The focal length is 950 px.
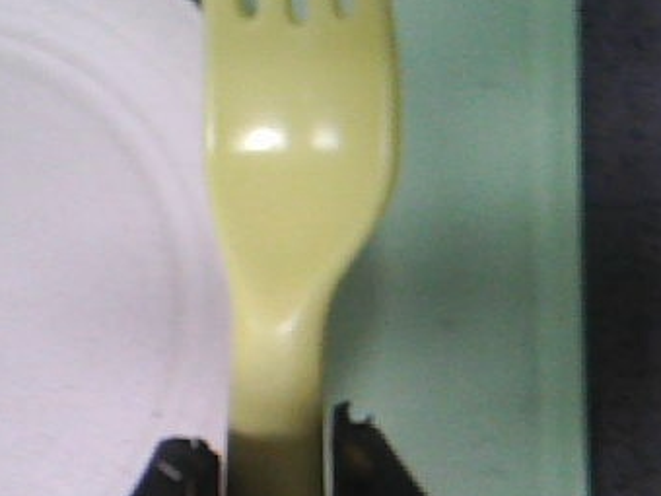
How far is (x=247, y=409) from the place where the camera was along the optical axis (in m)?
0.113

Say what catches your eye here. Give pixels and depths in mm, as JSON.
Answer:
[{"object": "pale-yellow fork", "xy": [290, 152], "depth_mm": 114}]

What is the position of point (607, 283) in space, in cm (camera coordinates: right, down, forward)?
(7.3, 0.9, 26.1)

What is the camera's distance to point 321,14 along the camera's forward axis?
0.383 ft

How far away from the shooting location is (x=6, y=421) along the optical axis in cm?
25.6

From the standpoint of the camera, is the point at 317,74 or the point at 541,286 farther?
the point at 541,286

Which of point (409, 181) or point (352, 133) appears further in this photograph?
point (409, 181)

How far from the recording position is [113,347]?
0.258m

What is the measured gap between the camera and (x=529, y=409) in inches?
10.07

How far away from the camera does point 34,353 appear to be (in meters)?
0.257

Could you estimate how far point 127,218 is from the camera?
260 mm

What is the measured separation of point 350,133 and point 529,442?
0.162m

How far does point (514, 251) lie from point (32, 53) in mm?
143

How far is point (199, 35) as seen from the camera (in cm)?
24.5

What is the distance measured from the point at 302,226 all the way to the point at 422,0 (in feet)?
0.546

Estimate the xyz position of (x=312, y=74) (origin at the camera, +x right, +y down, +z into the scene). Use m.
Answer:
(-0.002, -0.021, 0.115)

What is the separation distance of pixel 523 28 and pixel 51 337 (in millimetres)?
153
